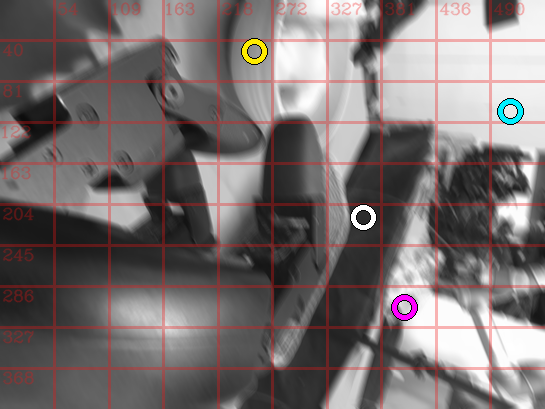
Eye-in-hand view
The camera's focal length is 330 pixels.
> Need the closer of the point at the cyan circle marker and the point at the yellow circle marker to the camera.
the point at the yellow circle marker
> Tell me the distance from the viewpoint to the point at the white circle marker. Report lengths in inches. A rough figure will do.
around 43 inches
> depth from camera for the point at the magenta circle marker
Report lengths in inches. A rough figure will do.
around 41 inches
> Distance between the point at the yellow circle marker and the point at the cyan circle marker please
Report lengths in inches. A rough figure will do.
around 99 inches
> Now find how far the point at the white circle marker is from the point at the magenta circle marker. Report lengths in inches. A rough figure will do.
around 12 inches
